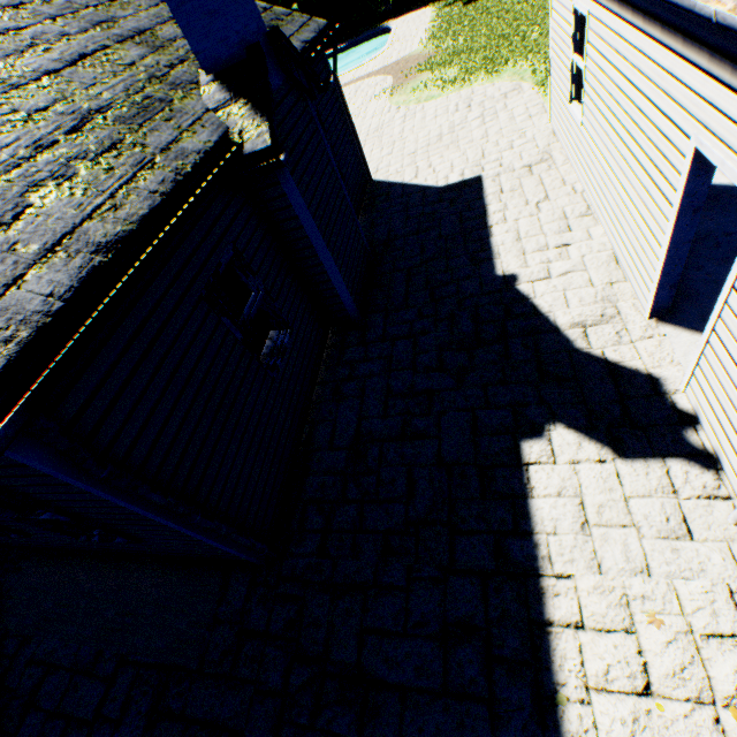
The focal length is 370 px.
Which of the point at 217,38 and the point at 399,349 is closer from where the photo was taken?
the point at 217,38

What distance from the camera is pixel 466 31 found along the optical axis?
58.1 feet

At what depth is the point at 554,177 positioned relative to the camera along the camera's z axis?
7.57 metres

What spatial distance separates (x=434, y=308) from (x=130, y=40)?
5591 mm

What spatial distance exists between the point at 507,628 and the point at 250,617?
109 inches

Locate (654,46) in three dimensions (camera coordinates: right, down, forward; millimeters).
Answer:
(2901, -3263, 3736)

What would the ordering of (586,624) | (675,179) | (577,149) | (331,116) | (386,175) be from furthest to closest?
(386,175) → (331,116) → (577,149) → (675,179) → (586,624)

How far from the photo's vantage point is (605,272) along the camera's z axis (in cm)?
555

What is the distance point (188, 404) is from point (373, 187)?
885 centimetres

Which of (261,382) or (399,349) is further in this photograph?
(399,349)

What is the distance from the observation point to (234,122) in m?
4.42

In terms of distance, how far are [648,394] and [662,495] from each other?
3.90 feet

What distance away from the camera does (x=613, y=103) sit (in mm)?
4992

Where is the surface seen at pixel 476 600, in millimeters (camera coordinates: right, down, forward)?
(1042, 2246, 3566)

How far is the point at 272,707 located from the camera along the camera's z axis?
3594 mm

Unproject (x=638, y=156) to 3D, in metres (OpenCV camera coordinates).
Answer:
(3.25, -2.56, 4.44)

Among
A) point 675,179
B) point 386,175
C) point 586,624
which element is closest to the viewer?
point 586,624

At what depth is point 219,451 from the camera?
3.98 m

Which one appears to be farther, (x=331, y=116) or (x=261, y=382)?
(x=331, y=116)

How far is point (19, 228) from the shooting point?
2705mm

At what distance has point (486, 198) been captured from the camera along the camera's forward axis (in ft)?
26.2

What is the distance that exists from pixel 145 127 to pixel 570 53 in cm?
722

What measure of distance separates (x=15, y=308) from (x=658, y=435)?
5675mm
